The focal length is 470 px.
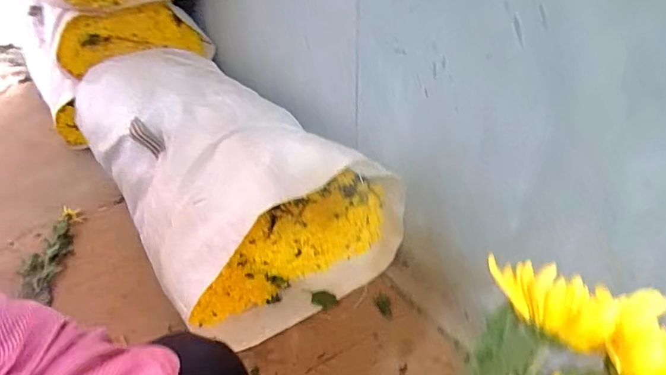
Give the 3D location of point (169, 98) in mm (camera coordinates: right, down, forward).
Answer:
(-404, -219, 1163)

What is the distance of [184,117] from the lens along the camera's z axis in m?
1.034

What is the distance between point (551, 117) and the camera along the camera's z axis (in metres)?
0.714

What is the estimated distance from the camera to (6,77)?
2116 millimetres

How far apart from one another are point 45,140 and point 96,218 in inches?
21.71

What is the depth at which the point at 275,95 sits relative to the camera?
169.4 centimetres

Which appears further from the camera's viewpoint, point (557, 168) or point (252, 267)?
point (252, 267)

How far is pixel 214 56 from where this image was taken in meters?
1.562

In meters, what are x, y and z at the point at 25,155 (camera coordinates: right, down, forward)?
(-1.018, -0.107, 1.557)

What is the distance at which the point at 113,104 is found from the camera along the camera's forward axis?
132.7cm

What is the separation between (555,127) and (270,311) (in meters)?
0.622

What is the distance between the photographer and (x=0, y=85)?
206.7 centimetres

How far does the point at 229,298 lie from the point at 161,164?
1.091ft

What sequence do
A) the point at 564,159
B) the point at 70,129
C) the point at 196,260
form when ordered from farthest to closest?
the point at 70,129 > the point at 196,260 > the point at 564,159

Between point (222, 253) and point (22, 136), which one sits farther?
point (22, 136)

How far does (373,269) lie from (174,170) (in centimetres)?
47.4

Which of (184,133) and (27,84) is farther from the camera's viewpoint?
(27,84)

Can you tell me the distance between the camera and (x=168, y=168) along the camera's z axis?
1000 mm

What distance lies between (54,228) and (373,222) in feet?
2.622

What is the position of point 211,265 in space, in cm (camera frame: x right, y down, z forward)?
(-20.0, 12.8, 77.5)

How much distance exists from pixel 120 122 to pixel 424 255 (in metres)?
0.924

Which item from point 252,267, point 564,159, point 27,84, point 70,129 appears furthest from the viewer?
point 27,84

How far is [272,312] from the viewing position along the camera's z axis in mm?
947
